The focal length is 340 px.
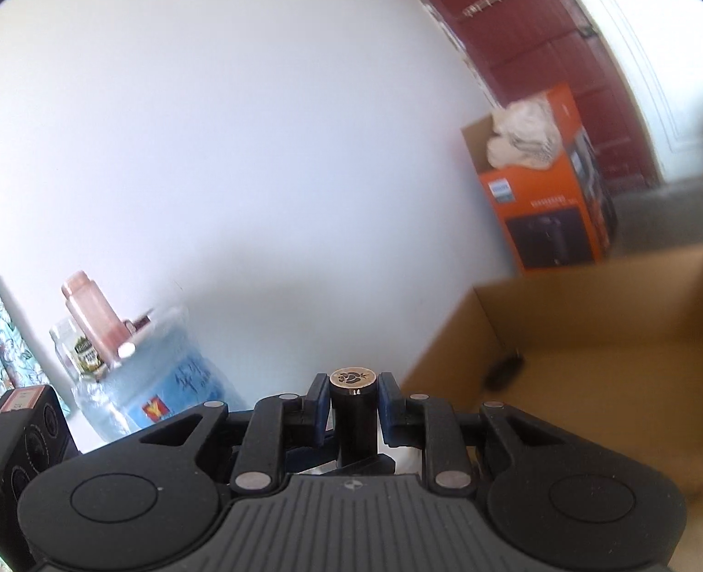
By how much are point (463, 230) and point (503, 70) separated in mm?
1062

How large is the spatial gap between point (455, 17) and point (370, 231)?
1.51 meters

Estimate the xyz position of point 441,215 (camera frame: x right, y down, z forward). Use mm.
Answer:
(337, -267, 1237)

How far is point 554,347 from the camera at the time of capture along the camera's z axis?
359 mm

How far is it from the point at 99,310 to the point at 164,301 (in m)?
0.25

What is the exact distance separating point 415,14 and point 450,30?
0.775 ft

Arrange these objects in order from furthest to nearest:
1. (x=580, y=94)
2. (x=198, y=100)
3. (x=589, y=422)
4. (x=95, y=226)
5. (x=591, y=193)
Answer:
(x=580, y=94) > (x=591, y=193) > (x=198, y=100) > (x=95, y=226) > (x=589, y=422)

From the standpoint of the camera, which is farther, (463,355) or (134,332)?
(134,332)

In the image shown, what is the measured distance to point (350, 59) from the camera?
1067mm

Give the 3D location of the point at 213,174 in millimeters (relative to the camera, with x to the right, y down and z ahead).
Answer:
(-342, -277, 769)

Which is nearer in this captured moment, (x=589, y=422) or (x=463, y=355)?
(x=589, y=422)

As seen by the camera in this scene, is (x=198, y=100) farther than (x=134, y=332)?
Yes

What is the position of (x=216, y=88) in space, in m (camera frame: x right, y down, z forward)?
(-0.373, -0.550, 0.782)

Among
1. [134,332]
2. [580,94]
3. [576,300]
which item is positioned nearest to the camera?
[576,300]

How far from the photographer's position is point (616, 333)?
0.950ft

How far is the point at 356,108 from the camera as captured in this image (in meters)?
1.06

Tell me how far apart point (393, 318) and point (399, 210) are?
0.36m

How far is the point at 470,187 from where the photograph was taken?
1.37m

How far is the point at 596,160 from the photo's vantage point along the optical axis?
1.14 metres

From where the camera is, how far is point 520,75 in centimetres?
144.1

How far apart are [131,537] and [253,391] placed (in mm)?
796

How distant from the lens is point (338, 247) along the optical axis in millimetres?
959

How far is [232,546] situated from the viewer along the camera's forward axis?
4.0cm
